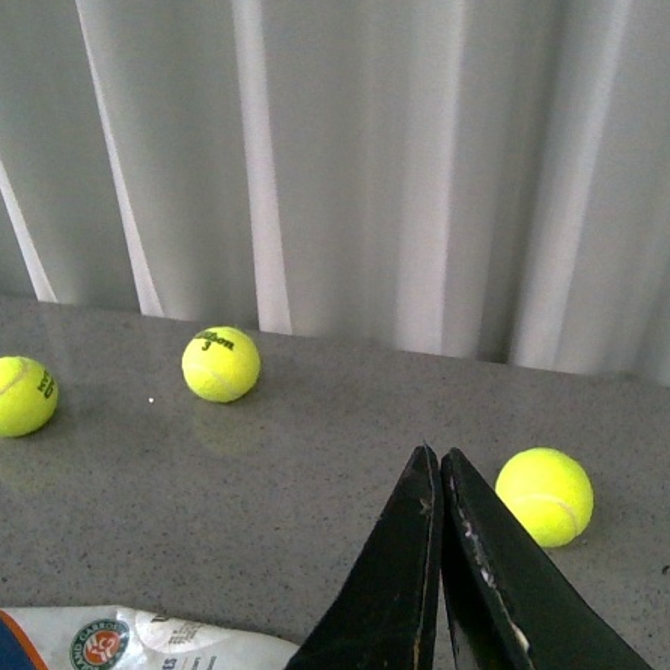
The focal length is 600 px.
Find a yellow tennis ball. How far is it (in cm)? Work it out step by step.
Position in the image: (544, 487)
Edge pixels: (518, 454), (581, 532)
Span in pixels = √((581 - 518)² + (532 - 454)²) = 100 px
Physical span ≈ 6.6 cm
Depth = focal length × physical span / span in pixels = 600 × 6.6 / 100 = 39.6 cm
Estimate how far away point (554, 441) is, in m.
0.530
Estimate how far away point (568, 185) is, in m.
0.518
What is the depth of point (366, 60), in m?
0.507
